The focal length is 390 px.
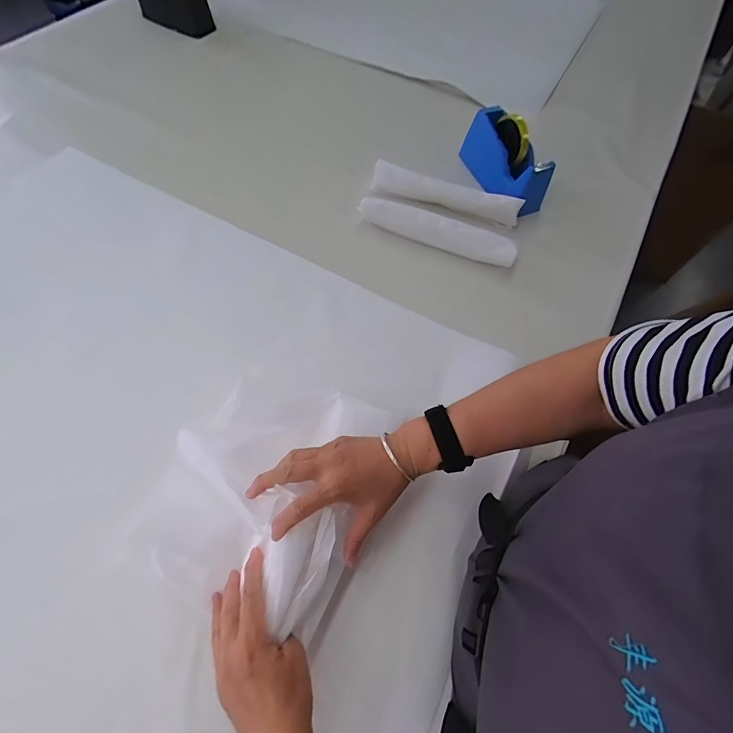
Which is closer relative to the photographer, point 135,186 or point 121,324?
point 121,324

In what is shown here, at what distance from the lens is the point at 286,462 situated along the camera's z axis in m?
0.394

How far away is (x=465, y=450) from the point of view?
393 millimetres

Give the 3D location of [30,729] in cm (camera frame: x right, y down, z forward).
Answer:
(-32.6, 35.2, 37.6)

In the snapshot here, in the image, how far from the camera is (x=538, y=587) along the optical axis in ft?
0.810

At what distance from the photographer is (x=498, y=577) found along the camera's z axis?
1.072 feet

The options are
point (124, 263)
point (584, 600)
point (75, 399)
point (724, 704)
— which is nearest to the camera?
point (724, 704)

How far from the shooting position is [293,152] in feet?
4.392

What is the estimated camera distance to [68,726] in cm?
38.5

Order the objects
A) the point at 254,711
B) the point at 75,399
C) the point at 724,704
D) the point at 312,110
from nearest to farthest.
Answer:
the point at 724,704
the point at 254,711
the point at 75,399
the point at 312,110

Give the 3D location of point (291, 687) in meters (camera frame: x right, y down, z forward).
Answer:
(-0.064, 0.272, 0.328)

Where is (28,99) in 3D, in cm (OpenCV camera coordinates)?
(-75.9, -60.1, 87.0)

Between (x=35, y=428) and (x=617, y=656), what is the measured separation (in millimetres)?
692

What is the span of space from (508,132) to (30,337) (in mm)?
911

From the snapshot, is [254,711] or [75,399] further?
[75,399]

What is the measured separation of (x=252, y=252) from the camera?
2.189 feet

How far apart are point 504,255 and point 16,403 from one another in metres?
0.802

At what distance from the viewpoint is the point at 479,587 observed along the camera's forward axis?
13.29 inches

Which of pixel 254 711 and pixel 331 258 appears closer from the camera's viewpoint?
pixel 254 711

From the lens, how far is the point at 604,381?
13.39 inches

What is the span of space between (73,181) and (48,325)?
0.294 m

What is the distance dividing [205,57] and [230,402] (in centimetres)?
111.0

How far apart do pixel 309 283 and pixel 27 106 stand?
0.829 meters
